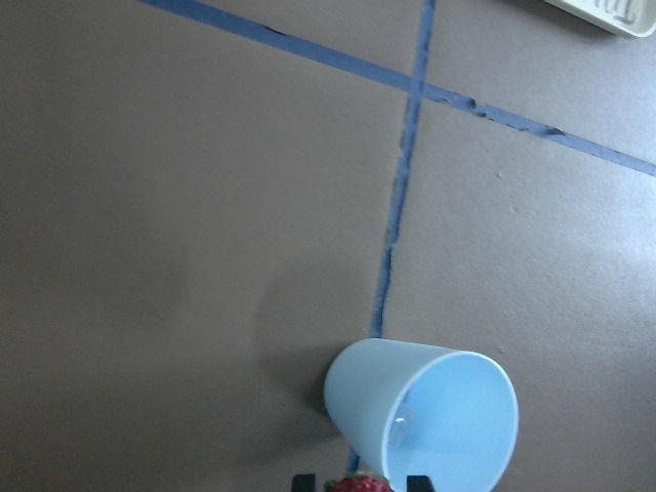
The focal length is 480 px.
depth to the spot at (418, 229) ... 306 mm
distance from camera to the spot at (501, 194) ... 337 mm
which farther the spot at (440, 189) or the spot at (192, 82) ... the spot at (440, 189)
the spot at (458, 270) z-depth ... 322 mm
the spot at (107, 128) vs the spot at (563, 74) nearer ... the spot at (107, 128)
the spot at (192, 82) → the spot at (501, 194) length ... 218 mm
